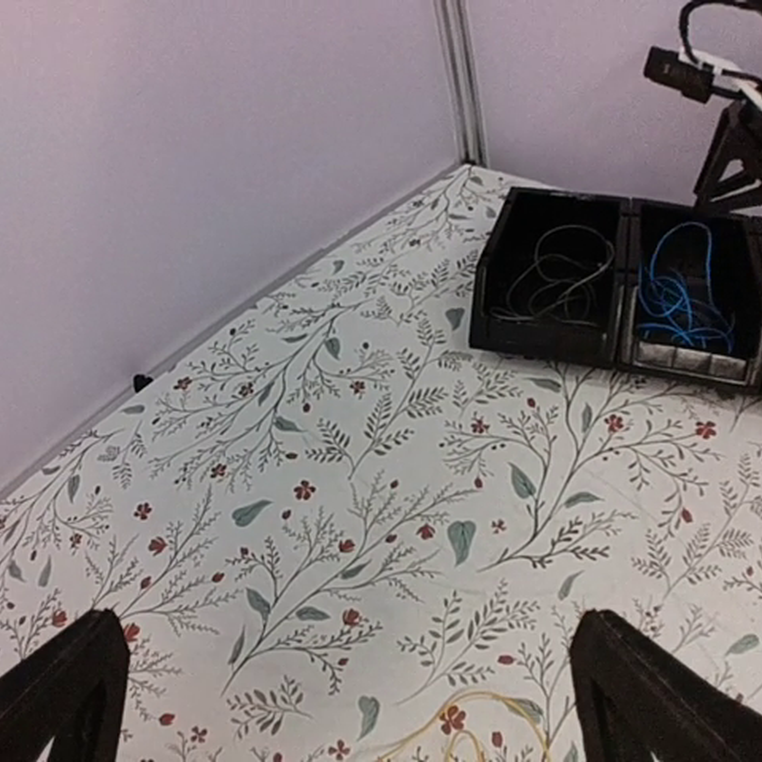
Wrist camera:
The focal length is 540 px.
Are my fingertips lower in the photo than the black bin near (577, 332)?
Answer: Yes.
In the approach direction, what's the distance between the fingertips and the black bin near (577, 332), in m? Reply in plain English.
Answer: Only counting the approach direction, the black bin near (577, 332) is forward of the fingertip plane by 0.30 m.
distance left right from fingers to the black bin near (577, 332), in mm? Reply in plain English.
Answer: Lining my fingers up with the black bin near (577, 332) takes a sideways move of 175 mm right.
